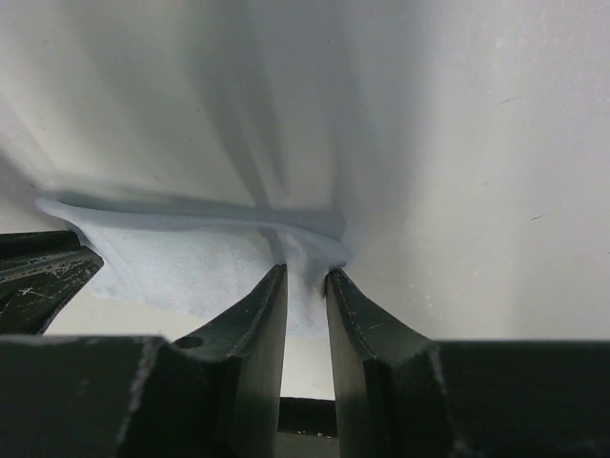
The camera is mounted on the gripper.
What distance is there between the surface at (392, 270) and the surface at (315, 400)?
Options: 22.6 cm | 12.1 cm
12.1 cm
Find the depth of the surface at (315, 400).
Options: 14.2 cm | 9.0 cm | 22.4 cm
22.4 cm
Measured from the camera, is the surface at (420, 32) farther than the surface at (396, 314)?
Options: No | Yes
No
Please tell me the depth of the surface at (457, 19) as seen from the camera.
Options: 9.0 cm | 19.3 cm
9.0 cm
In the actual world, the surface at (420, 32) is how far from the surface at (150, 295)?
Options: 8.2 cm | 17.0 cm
17.0 cm
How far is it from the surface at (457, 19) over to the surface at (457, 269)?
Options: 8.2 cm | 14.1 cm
8.2 cm
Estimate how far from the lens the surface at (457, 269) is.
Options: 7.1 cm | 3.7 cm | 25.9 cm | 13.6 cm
13.6 cm
